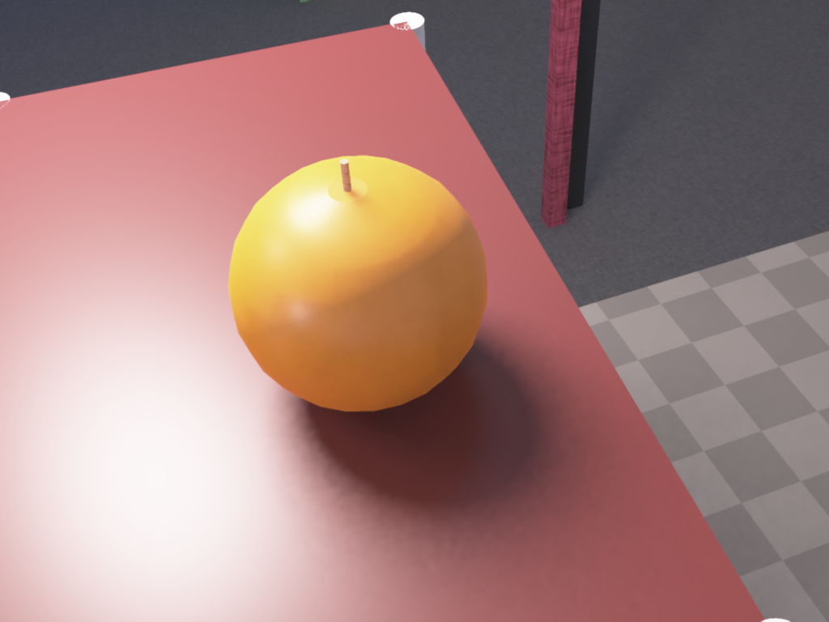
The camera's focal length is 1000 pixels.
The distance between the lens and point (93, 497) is 0.311 metres.
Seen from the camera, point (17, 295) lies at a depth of 0.379 metres.
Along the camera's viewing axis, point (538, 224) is 1.878 metres out.
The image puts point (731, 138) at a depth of 2.039 metres.
